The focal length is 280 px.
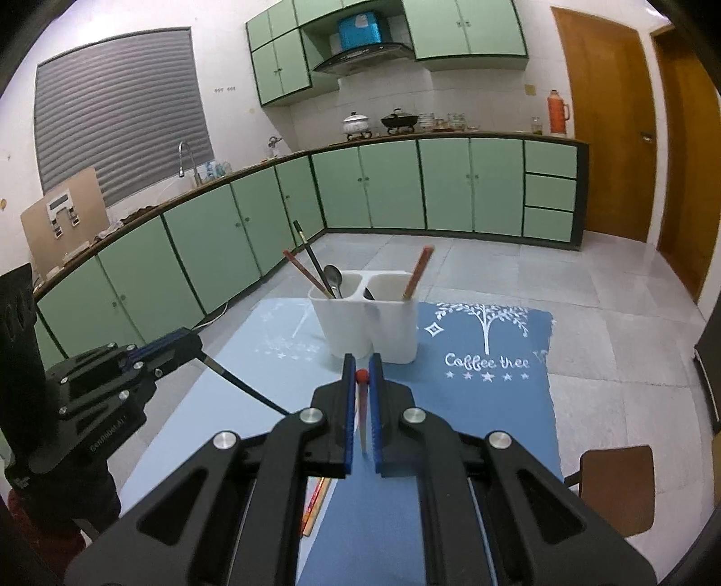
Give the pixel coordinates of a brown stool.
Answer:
(618, 486)

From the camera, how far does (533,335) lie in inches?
15.82

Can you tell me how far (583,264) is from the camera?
1.370 meters

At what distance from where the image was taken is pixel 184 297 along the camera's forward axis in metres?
1.362

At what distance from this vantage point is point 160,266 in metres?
1.197

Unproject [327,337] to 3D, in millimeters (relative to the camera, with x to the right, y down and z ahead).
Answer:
(-53, 68, 430)

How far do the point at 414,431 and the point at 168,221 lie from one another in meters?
1.600

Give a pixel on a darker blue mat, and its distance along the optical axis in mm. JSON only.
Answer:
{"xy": [490, 387], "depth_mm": 339}

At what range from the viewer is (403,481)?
256mm

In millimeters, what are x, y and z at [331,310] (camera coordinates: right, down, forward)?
(-41, 23, 380)

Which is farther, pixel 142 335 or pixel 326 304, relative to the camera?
pixel 142 335

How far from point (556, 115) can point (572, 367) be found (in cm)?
157.8

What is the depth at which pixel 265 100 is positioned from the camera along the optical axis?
2.018 meters

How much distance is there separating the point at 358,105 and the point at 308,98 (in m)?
0.563

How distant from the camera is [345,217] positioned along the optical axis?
2.307m

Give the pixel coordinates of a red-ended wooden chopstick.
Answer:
[361, 405]

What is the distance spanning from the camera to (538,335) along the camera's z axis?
1.338 feet

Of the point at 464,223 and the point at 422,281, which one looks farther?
the point at 464,223

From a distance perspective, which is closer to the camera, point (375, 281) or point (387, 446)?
point (387, 446)

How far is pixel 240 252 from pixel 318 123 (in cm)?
168.8
